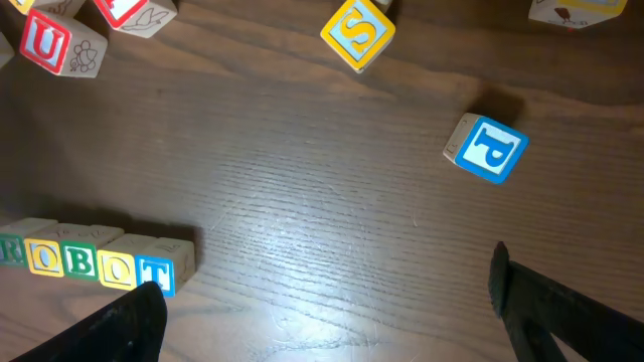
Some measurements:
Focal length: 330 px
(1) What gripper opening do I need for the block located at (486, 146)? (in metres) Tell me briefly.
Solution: The block located at (486, 146): about 0.04 m.
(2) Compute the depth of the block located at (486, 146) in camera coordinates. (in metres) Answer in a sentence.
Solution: The depth is 0.18 m.
